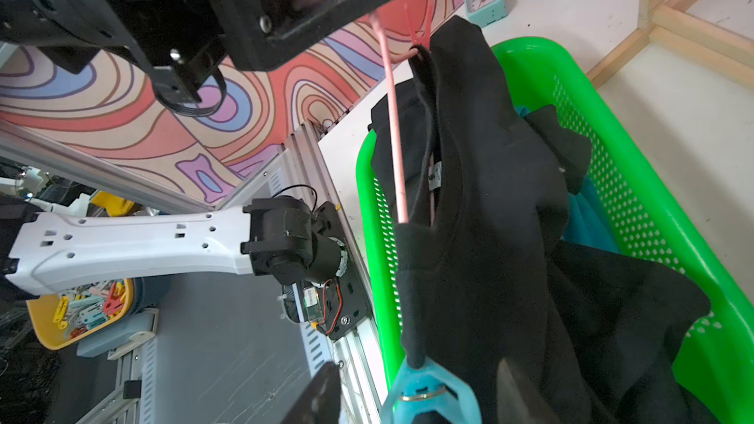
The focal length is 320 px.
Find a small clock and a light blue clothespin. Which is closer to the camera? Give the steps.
Small clock: at (486, 8), depth ≈ 51.0 cm
Light blue clothespin: at (421, 387), depth ≈ 12.2 cm
Depths: 12.2 < 51.0
Closer to the camera: light blue clothespin
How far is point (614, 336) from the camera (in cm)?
20.7
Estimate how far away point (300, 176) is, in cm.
60.2
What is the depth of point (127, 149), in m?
0.547
